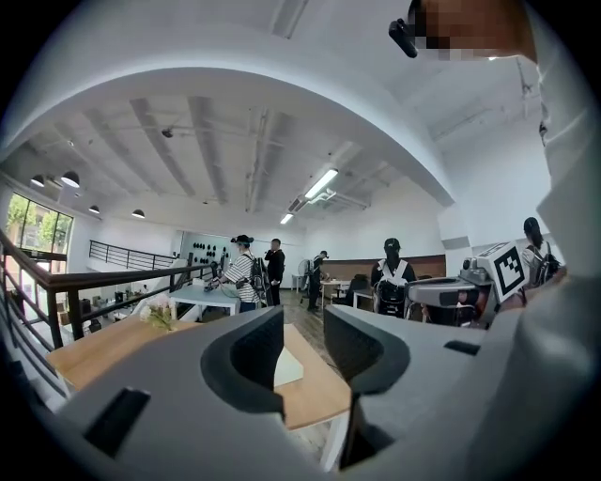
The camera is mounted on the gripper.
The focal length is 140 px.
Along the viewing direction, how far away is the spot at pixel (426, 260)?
2.05 metres
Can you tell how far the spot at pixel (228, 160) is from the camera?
3.10 metres
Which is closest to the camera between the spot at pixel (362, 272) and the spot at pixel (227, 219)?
the spot at pixel (362, 272)
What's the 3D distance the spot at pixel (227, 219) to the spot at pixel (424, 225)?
6.31 metres
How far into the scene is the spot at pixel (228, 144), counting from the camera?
2.57 metres
